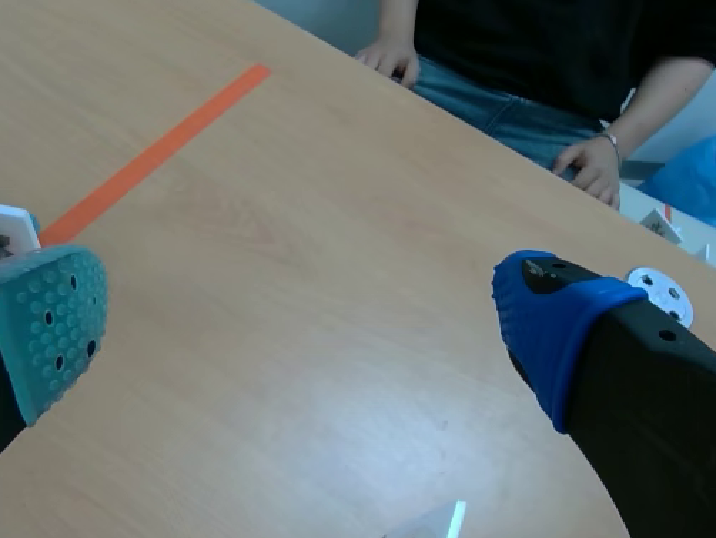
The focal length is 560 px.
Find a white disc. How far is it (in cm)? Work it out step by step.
Pixel: (666, 294)
Edges: (634, 269), (694, 315)
Apparent size = sqrt((694 - 634)^2 + (315 - 269)^2) = 76 px
Physical size ≈ 7.8 cm
Depth = focal length * physical size / apparent size = 560 * 7.8 / 76 = 57.5 cm
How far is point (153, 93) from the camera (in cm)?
53.0
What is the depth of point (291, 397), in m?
0.393
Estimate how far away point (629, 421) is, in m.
0.083
